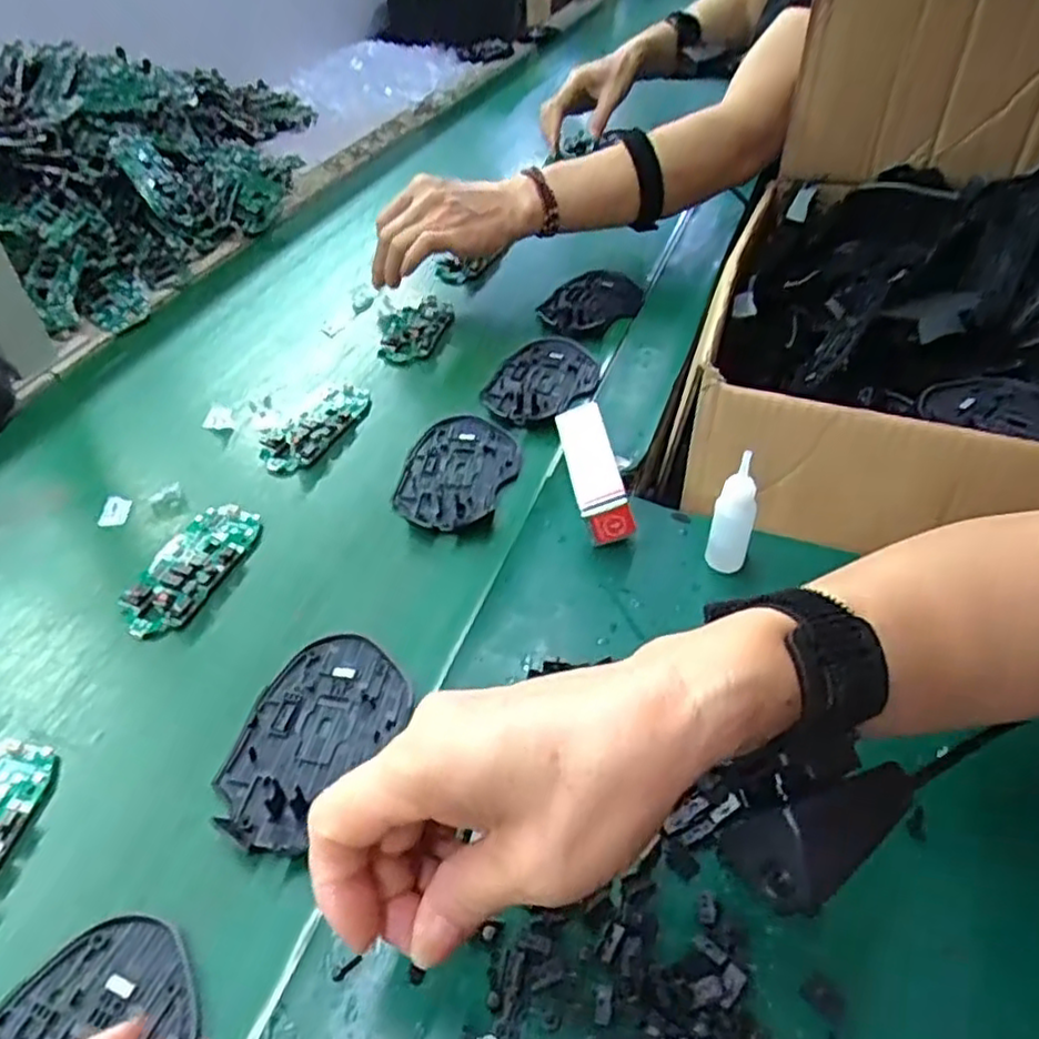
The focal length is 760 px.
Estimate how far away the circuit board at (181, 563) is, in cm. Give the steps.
Endpoints: (244, 509), (132, 636)
Real span ≈ 9.9 cm
Span in pixels = √((244 − 132)² + (636 − 509)²) = 169 px
Depth = focal length × real span / span in pixels = 760 × 9.9 / 169 = 44.5 cm
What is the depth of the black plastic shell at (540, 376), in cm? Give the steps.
Endpoints: (490, 413), (587, 351)
Real span ≈ 8.9 cm
Span in pixels = √((587 − 490)² + (413 − 351)²) = 115 px
Depth = focal length × real span / span in pixels = 760 × 8.9 / 115 = 58.8 cm
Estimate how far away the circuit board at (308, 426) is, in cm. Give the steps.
Endpoints: (261, 460), (371, 397)
Real span ≈ 9.0 cm
Span in pixels = √((371 − 261)² + (460 − 397)²) = 127 px
Depth = focal length × real span / span in pixels = 760 × 9.0 / 127 = 53.9 cm
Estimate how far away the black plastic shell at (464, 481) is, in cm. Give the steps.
Endpoints: (492, 422), (421, 528)
Real span ≈ 8.5 cm
Span in pixels = √((492 − 421)² + (528 − 422)²) = 128 px
Depth = focal length × real span / span in pixels = 760 × 8.5 / 128 = 50.5 cm
